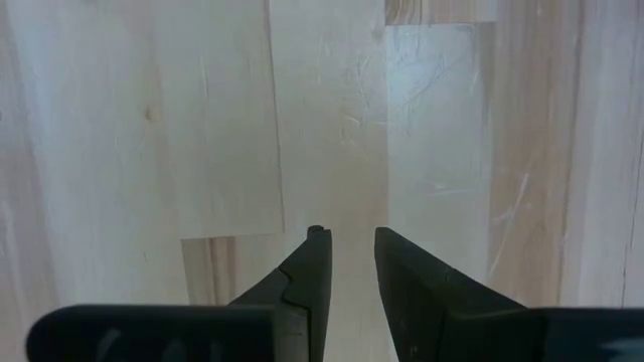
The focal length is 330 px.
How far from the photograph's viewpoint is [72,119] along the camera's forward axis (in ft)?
0.408

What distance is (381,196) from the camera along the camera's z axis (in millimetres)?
136

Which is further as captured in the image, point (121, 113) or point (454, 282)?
point (121, 113)

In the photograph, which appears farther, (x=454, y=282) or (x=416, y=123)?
(x=416, y=123)

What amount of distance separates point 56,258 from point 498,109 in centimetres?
19.1

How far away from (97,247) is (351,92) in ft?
0.399

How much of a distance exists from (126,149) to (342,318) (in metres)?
0.114

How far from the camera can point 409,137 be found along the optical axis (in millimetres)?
132

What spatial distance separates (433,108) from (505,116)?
0.100ft

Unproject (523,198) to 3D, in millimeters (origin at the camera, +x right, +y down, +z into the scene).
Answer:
(86, 7, 139)

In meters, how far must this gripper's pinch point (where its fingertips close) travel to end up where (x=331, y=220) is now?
0.028

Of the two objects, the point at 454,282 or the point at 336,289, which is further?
the point at 336,289

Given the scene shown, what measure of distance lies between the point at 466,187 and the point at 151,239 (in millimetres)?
133

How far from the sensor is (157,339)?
0.117 ft

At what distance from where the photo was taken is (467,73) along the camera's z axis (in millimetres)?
129

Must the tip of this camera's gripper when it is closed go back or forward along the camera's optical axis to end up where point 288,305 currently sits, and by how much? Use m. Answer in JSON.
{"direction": "back", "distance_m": 0.052}

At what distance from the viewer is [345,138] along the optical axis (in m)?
0.131

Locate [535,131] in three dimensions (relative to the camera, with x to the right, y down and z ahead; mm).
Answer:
(88, -21, 134)

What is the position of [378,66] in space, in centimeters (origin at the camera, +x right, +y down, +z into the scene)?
(2.1, -4.5, 12.7)

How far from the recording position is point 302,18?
0.401ft

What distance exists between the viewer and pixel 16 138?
125 millimetres

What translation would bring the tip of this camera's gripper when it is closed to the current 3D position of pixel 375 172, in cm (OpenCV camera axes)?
(1.1, -2.3, 2.5)

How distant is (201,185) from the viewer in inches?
5.17

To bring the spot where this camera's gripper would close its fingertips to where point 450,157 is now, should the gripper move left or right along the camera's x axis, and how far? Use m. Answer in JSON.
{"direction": "right", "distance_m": 0.041}

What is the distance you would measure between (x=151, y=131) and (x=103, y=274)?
64 millimetres
